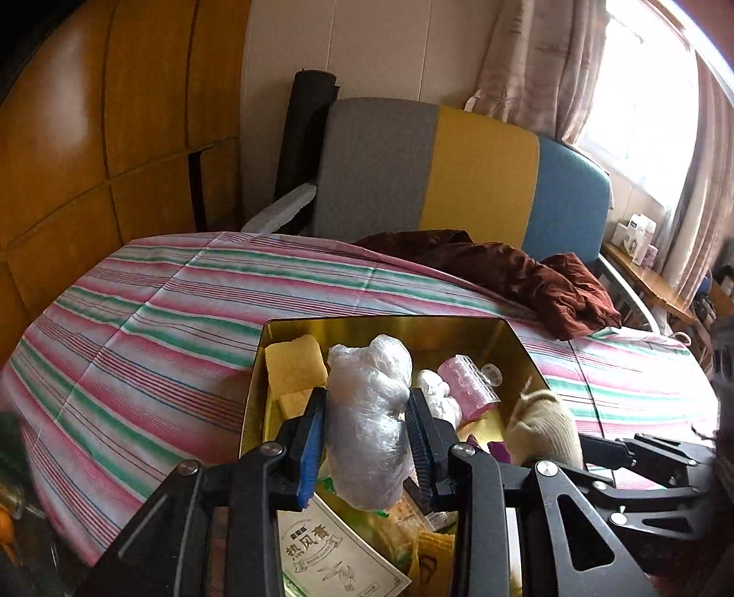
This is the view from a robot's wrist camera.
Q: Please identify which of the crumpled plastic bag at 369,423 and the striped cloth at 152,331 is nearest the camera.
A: Should be the crumpled plastic bag.
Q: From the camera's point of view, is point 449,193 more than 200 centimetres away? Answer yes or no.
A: no
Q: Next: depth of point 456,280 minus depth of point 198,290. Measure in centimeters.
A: Depth difference is 7.0 centimetres.
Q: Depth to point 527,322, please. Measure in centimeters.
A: The depth is 40.4 centimetres.
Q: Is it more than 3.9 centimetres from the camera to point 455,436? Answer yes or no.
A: yes
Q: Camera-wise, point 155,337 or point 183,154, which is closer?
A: The nearer one is point 155,337.
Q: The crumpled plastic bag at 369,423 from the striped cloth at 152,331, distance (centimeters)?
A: Somewhere around 36.6 centimetres.
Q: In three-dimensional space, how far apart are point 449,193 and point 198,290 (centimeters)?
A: They're about 80.4 centimetres apart.
